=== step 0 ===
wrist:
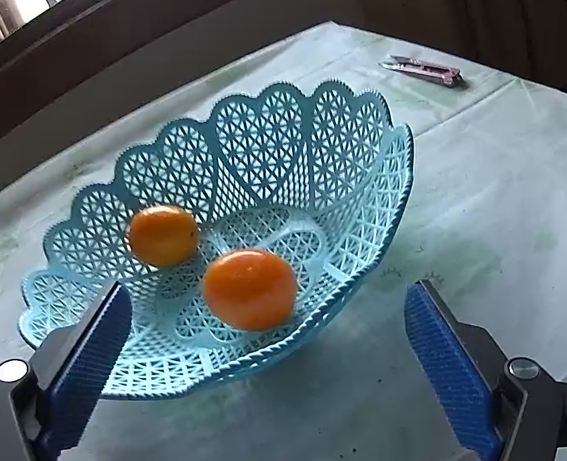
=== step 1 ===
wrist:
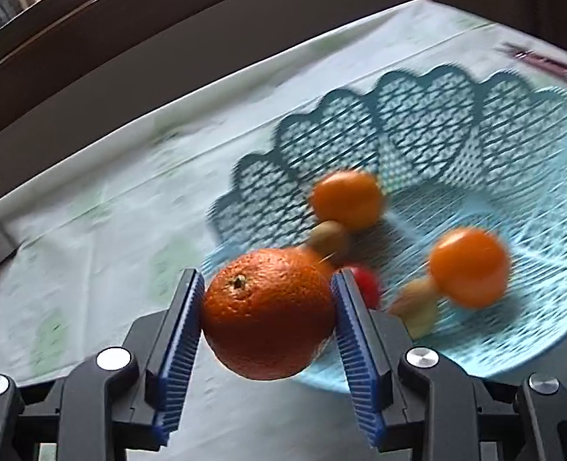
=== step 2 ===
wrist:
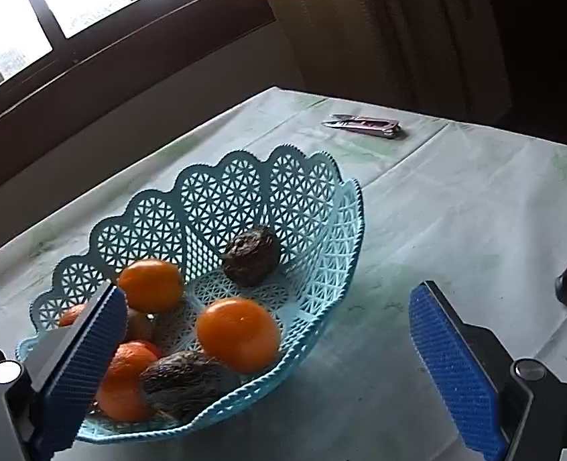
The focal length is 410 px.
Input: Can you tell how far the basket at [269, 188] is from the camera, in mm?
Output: 279 mm
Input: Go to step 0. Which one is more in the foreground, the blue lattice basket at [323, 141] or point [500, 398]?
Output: Point [500, 398]
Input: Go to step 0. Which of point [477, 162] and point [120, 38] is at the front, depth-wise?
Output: Point [477, 162]
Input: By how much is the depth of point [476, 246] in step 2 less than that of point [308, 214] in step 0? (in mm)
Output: 32 mm
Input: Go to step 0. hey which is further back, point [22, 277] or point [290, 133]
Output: Point [22, 277]
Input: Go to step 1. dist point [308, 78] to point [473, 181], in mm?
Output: 245 mm
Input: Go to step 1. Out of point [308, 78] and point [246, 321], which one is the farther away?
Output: Point [308, 78]
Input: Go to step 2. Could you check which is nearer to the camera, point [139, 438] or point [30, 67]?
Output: Point [139, 438]
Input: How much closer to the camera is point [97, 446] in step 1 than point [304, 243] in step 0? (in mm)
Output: 168 mm
